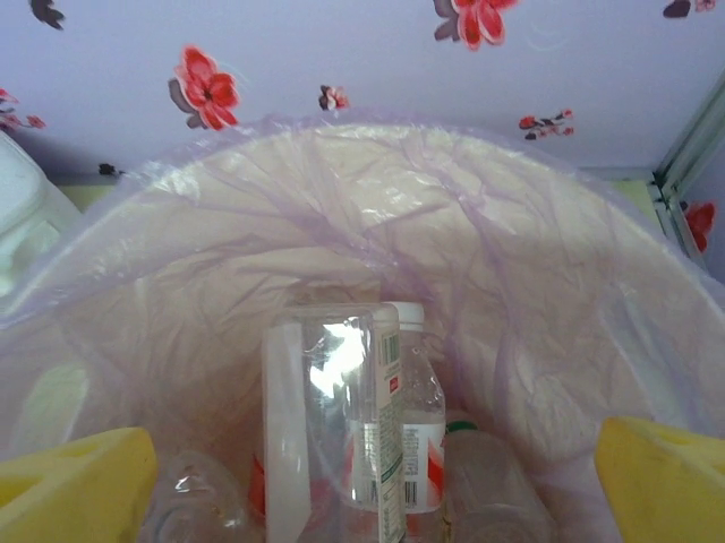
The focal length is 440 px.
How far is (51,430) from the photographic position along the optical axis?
0.168 metres

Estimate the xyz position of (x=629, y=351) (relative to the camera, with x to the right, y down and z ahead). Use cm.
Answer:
(11.6, 3.5, 19.2)

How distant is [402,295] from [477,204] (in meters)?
0.093

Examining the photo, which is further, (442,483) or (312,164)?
(442,483)

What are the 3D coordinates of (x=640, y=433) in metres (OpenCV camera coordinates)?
(0.050, 0.029, 0.079)

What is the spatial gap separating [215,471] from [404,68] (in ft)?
1.481

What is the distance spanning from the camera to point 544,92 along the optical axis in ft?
1.664

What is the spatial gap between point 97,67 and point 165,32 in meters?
0.109

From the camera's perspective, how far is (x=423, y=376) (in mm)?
274

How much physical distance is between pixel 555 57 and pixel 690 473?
1.668 feet

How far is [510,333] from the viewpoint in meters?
0.265

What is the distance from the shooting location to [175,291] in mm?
218

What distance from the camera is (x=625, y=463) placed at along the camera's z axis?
0.267 feet

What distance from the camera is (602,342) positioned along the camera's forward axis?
0.206m

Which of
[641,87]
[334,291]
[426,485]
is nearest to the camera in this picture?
[426,485]

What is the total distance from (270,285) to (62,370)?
110 millimetres

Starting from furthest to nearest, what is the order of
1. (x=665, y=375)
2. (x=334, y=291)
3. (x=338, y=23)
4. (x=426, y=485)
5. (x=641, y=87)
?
(x=641, y=87), (x=338, y=23), (x=334, y=291), (x=426, y=485), (x=665, y=375)

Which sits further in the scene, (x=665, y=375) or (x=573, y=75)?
(x=573, y=75)

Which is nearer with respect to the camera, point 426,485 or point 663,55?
point 426,485

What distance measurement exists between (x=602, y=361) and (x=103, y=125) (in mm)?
647

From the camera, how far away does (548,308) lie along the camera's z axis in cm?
22.7

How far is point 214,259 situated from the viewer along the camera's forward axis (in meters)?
0.223

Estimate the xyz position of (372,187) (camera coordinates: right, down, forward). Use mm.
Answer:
(3, -41, 210)
